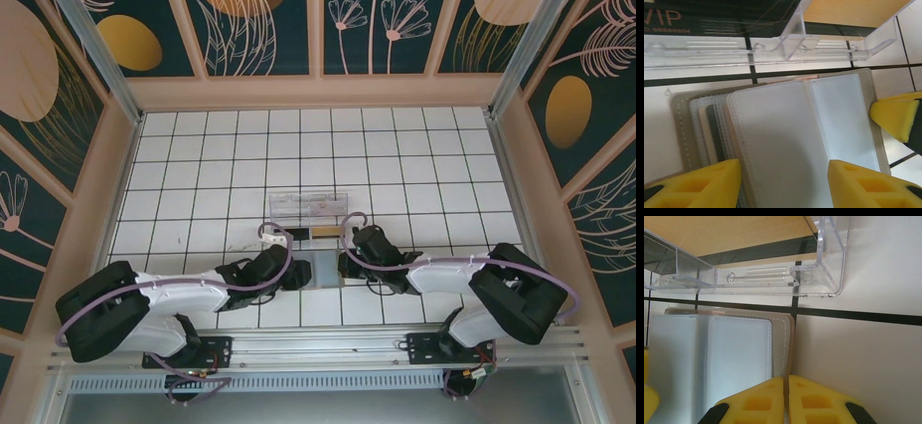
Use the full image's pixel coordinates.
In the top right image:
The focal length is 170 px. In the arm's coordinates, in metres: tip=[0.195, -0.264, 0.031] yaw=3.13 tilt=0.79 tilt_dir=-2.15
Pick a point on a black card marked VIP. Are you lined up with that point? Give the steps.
Black card marked VIP: at (696, 17)
Going straight down, the gripper lands at: (778, 165)
Offset right in the image ≈ -0.050 m
Offset up in the image ≈ 0.079 m
Image right, in the arm's axes = (cos(yaw), sin(yaw)) = (cos(3.13), sin(3.13)) = (-1.000, 0.012)
Image up, in the arm's axes = (-sin(yaw), cos(yaw)) = (-0.012, -1.000)
Move = offset right × image right + offset up × image up = -0.050 × (-1.000, 0.012) + 0.079 × (-0.012, -1.000) = (0.049, -0.080) m
Target = tip + move = (0.195, -0.264) + (0.049, -0.080) = (0.244, -0.344) m
Length of the move = √(0.049² + (-0.080)²) = 0.094 m
Lined up (within 0.02 m)? 0.094 ≥ 0.02, so no
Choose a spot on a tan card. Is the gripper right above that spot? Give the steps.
Tan card: at (848, 10)
Going straight down, the gripper lands at: (778, 165)
Offset right in the image ≈ 0.045 m
Offset up in the image ≈ 0.105 m
Image right, in the arm's axes = (cos(yaw), sin(yaw)) = (cos(3.13), sin(3.13)) = (-1.000, 0.012)
Image up, in the arm's axes = (-sin(yaw), cos(yaw)) = (-0.012, -1.000)
Move = offset right × image right + offset up × image up = 0.045 × (-1.000, 0.012) + 0.105 × (-0.012, -1.000) = (-0.046, -0.104) m
Target = tip + move = (0.195, -0.264) + (-0.046, -0.104) = (0.149, -0.368) m
Length of the move = √((-0.046)² + (-0.104)²) = 0.114 m
Lined up (within 0.02 m)? 0.114 ≥ 0.02, so no
